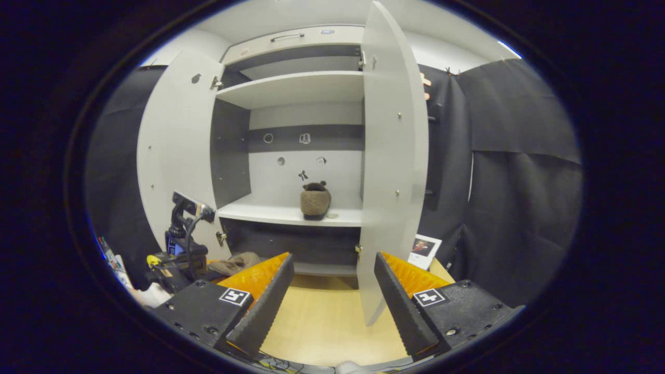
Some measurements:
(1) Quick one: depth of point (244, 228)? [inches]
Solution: 25.1 in
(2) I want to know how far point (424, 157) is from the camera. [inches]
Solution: 5.4 in
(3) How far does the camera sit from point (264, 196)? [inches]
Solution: 26.6 in
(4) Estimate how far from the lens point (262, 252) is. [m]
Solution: 0.554 m
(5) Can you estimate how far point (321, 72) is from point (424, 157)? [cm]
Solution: 41.2 cm
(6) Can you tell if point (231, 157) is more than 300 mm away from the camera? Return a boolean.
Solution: True
